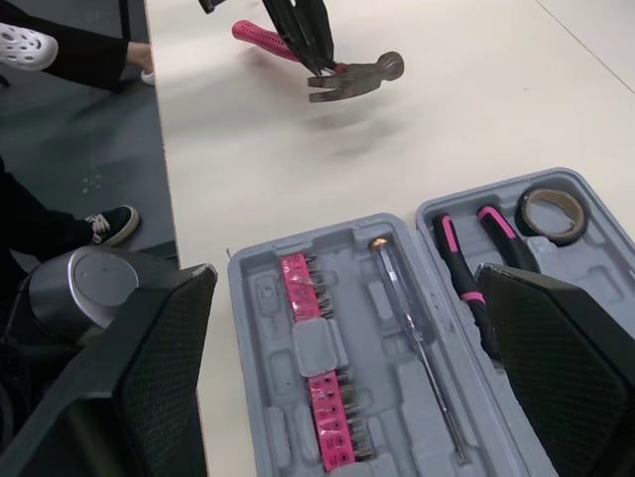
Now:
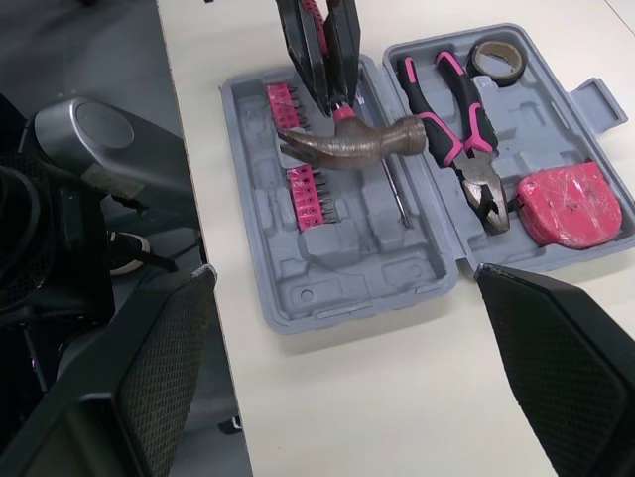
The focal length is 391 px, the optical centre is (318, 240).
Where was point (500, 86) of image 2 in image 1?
[560, 247]
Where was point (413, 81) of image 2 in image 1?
[454, 250]
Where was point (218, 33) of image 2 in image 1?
[226, 184]
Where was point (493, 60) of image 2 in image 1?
[547, 211]
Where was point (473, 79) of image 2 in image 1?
[527, 243]
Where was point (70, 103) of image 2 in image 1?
[70, 259]
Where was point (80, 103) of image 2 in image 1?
[80, 258]
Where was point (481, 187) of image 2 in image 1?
hidden
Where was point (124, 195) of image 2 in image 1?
hidden
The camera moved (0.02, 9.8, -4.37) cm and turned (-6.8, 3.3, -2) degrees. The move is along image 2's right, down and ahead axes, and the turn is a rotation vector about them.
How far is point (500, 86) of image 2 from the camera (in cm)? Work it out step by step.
In image 1: (560, 247)
Lens distortion: small
Corrected for the turn = (560, 247) rotated by (6.8, -3.3, 2) degrees = (531, 209)
Parallax in y = 209 − 86 = 123 px
Pixels from centre = 209 − 240 = -31 px
Depth = (focal length × move down − pixels from centre × move ahead) / parallax = (391 × 9.8 − (-31) × (-4.37)) / 123 = (3831.8 − 135.47) / 123 = 3696.33 / 123 = 30.1 cm
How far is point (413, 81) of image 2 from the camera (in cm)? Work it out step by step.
In image 1: (454, 250)
Lens distortion: small
Corrected for the turn = (454, 250) rotated by (6.8, -3.3, 2) degrees = (430, 208)
Parallax in y = 208 − 81 = 127 px
Pixels from centre = 208 − 240 = -32 px
Depth = (focal length × move down − pixels from centre × move ahead) / parallax = (391 × 9.8 − (-32) × (-4.37)) / 127 = (3831.8 − 139.84) / 127 = 3691.96 / 127 = 29.1 cm
